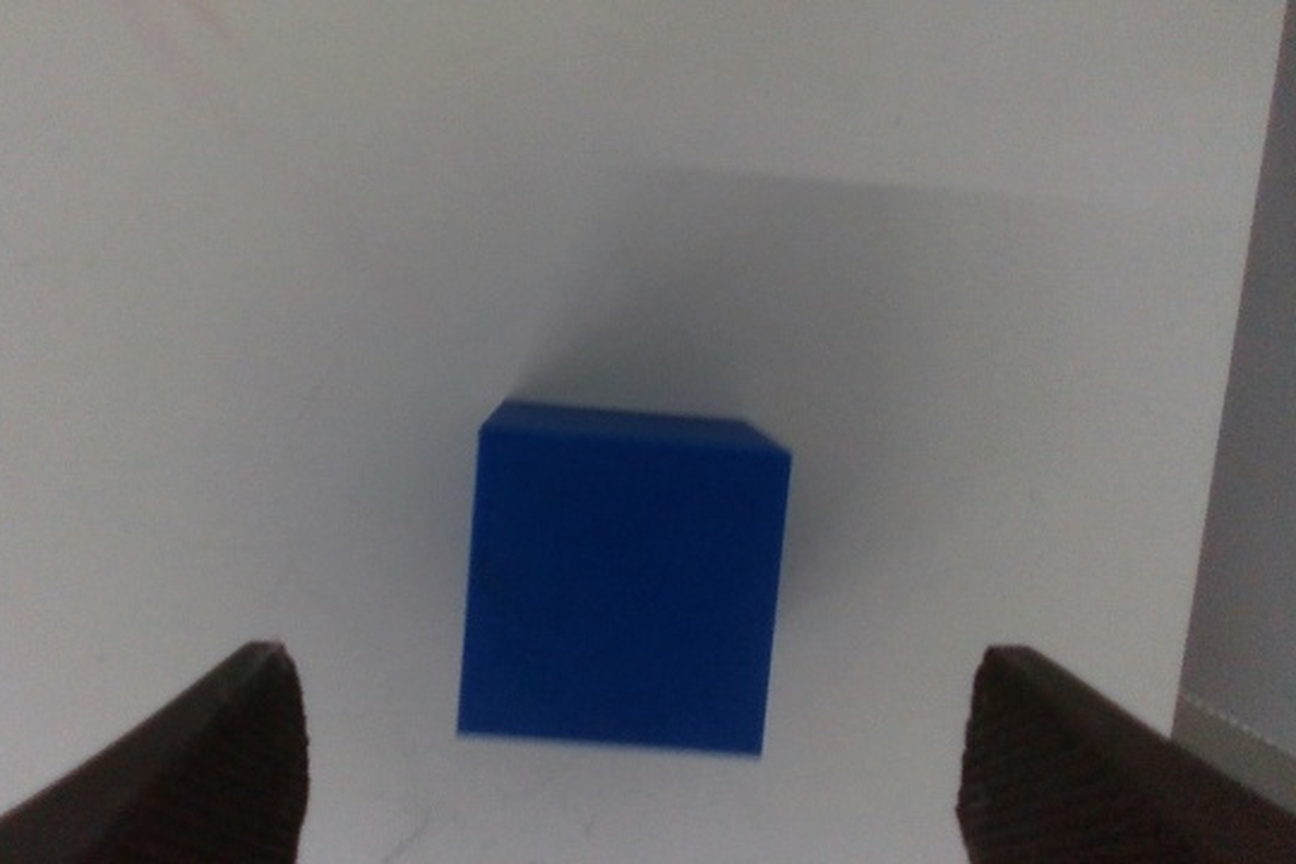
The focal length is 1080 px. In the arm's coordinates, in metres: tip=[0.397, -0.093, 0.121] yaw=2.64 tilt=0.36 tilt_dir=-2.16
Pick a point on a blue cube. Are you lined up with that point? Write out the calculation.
Blue cube: at (627, 577)
Spot straight below the gripper: (606, 647)
Error right in the picture ~ 0.003 m
Error up in the picture ~ 0.011 m
Picture right, in the arm's axes = (cos(yaw), sin(yaw)) = (cos(2.64), sin(2.64)) = (-0.877, 0.481)
Picture up, in the arm's axes = (-sin(yaw), cos(yaw)) = (-0.481, -0.877)
Move = error right * picture right + error up * picture up = 0.003 * (-0.877, 0.481) + 0.011 * (-0.481, -0.877) = (-0.008, -0.008) m
Goal = tip + move = (0.397, -0.093) + (-0.008, -0.008) = (0.389, -0.101) m
Distance to move = sqrt((-0.008)**2 + (-0.008)**2) = 0.011 m
Lined up (within 0.02 m)? 0.011 < 0.02, so yes
